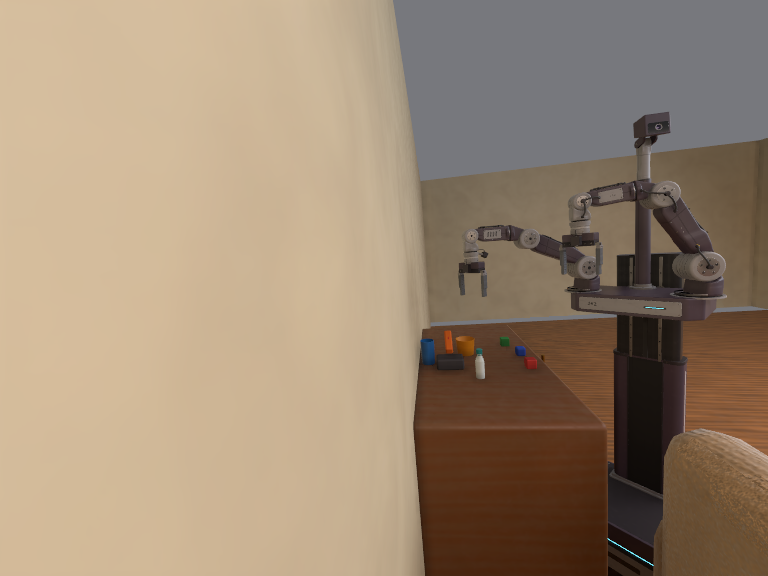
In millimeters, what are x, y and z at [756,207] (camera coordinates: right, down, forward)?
(6093, -1317, 5142)

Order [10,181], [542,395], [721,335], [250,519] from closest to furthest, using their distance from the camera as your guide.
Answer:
[10,181]
[250,519]
[542,395]
[721,335]

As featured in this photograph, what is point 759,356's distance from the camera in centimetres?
337.8

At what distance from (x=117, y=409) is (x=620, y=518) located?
6.333 ft

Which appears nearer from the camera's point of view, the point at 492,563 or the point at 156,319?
the point at 156,319

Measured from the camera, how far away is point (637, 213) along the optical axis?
131.7cm

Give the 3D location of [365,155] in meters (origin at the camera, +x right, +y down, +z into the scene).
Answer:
(-0.032, -0.229, 0.544)

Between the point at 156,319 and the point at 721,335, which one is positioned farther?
the point at 721,335

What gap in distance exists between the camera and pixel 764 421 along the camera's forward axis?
2296 millimetres

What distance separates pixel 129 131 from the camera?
10.9 centimetres

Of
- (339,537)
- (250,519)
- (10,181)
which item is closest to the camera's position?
(10,181)

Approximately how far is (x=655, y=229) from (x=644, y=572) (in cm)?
590.1

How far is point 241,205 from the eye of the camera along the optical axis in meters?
0.171

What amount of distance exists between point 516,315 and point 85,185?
6395 millimetres

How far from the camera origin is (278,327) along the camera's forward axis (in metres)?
0.202

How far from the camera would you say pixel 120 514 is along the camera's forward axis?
0.097m

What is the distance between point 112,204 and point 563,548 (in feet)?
4.818

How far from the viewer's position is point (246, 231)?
17.4cm

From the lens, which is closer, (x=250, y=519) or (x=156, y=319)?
(x=156, y=319)

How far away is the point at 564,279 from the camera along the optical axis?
5.713 meters

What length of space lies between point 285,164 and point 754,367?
15.898 feet

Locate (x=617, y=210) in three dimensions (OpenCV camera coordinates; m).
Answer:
(4.044, -1.342, 5.444)

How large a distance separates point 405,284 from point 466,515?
824 mm
